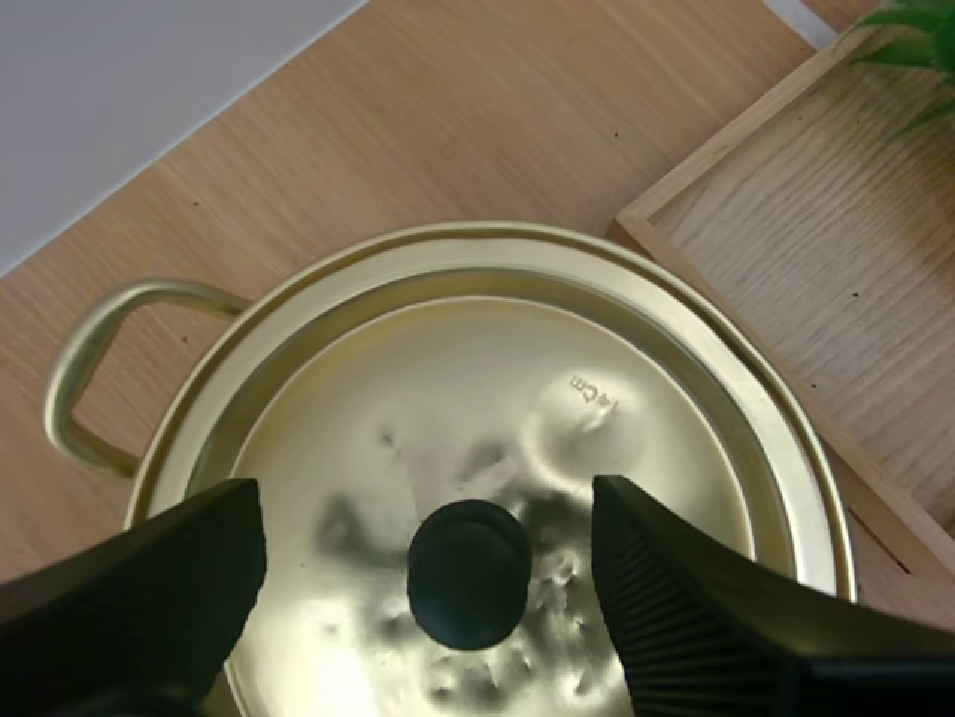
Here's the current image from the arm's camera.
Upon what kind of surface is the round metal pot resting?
A wooden surface
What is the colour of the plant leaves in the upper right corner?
Green
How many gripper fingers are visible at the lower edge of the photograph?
Two gripper fingers are visible.
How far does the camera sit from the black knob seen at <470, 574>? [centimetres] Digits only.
11
